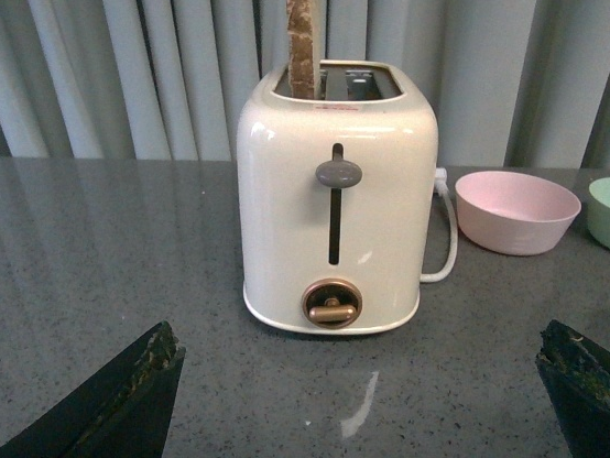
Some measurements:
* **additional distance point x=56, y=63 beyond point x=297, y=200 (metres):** 0.310
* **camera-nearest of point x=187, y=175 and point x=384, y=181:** point x=384, y=181
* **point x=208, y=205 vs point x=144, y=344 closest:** point x=144, y=344
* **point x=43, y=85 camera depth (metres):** 0.599
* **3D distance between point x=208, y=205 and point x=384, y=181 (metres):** 0.296
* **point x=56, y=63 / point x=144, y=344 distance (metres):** 0.602
